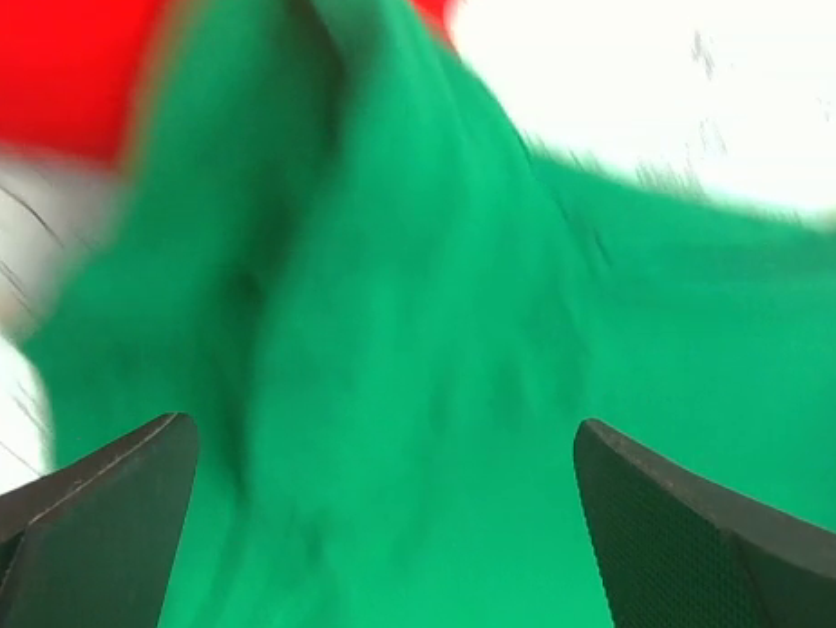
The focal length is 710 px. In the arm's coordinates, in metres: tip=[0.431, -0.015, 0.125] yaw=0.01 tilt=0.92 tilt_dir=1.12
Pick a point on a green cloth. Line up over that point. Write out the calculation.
Green cloth: at (285, 203)
Spot straight below the gripper: (241, 380)
Error right in the image ~ 0.007 m
Error up in the image ~ 0.054 m
Image right, in the arm's axes = (cos(yaw), sin(yaw)) = (cos(0.01), sin(0.01)) = (1.000, 0.010)
Image up, in the arm's axes = (-sin(yaw), cos(yaw)) = (-0.010, 1.000)
Move = error right * image right + error up * image up = 0.007 * (1.000, 0.010) + 0.054 * (-0.010, 1.000) = (0.006, 0.054) m
Target = tip + move = (0.431, -0.015) + (0.006, 0.054) = (0.437, 0.039) m
Length of the move = sqrt(0.006**2 + 0.054**2) = 0.054 m
Lined up already (within 0.02 m)? 0.054 >= 0.02, so no
